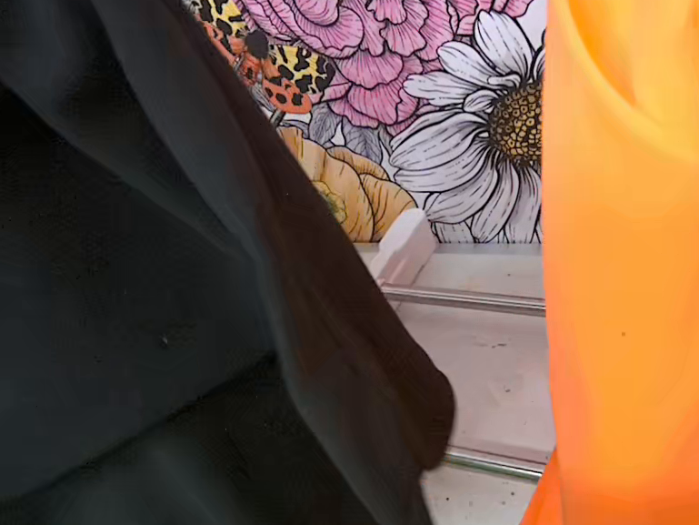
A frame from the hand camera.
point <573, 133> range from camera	0.129 m
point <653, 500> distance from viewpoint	0.186 m
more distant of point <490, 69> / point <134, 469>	Point <490, 69>
